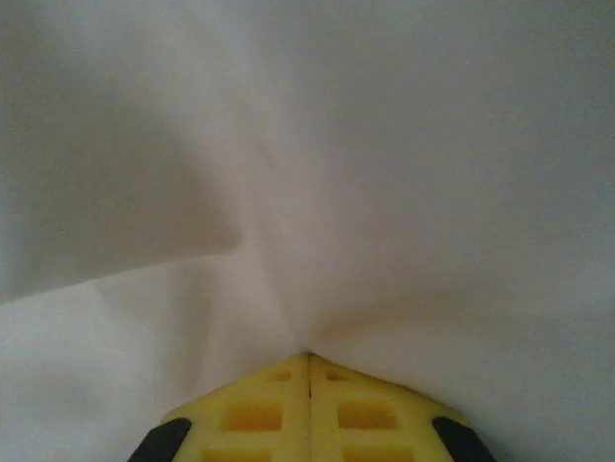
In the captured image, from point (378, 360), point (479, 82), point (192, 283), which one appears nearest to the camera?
point (479, 82)

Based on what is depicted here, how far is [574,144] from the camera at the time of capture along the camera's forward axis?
0.053 m

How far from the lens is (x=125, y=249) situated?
4.25 inches

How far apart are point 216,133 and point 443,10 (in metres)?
0.053

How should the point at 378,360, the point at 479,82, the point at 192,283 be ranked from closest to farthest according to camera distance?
the point at 479,82 → the point at 378,360 → the point at 192,283

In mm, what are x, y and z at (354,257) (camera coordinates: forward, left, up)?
(80, -10, -5)

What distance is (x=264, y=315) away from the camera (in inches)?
3.79

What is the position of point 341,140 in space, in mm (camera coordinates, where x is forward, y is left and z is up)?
(68, -6, 16)

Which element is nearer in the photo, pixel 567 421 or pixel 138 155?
pixel 567 421

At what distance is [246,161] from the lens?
0.087m

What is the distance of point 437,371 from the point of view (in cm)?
7.4

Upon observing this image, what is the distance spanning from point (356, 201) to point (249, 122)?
2.9 centimetres

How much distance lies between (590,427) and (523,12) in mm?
65

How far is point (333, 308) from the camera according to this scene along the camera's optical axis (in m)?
0.087

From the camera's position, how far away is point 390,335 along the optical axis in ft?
0.267

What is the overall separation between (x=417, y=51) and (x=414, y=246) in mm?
33

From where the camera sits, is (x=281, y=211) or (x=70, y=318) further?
(x=70, y=318)

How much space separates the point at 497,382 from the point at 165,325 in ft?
0.270

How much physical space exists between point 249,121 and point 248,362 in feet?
0.196

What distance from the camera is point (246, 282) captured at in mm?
98

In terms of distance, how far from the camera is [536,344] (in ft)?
0.216

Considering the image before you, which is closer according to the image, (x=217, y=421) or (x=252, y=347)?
(x=217, y=421)

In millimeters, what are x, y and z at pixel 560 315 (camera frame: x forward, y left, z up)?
(62, -41, -14)
